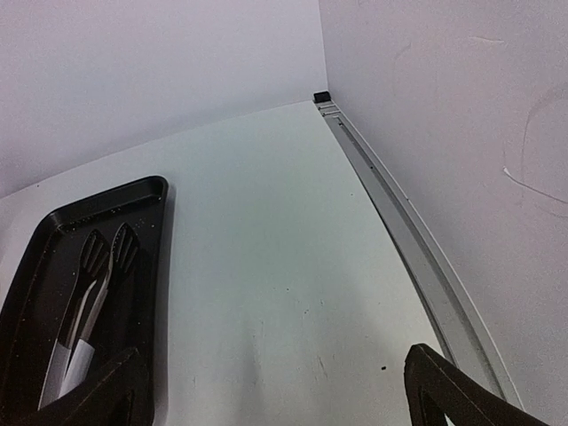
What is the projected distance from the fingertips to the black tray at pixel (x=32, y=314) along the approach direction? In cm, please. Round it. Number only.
14

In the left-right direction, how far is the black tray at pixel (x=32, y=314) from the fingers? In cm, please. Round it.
left 30

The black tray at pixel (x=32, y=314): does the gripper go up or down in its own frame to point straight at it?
down

